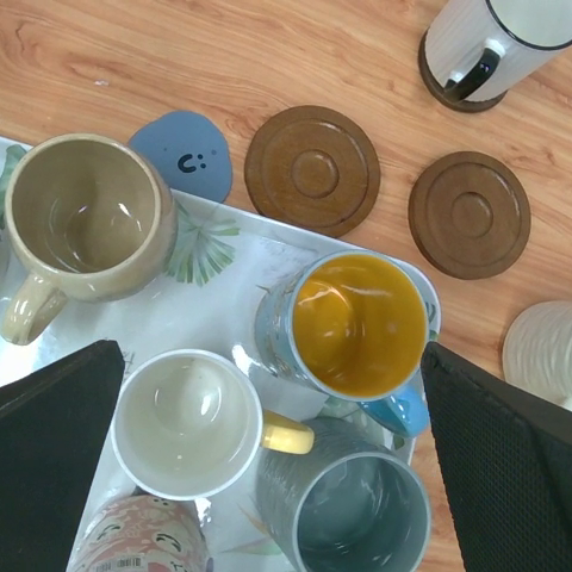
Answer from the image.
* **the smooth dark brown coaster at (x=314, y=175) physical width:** 4.3 inches
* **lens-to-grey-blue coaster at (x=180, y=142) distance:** 15.6 inches
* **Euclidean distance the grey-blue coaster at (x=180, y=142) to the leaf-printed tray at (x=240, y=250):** 3.8 inches
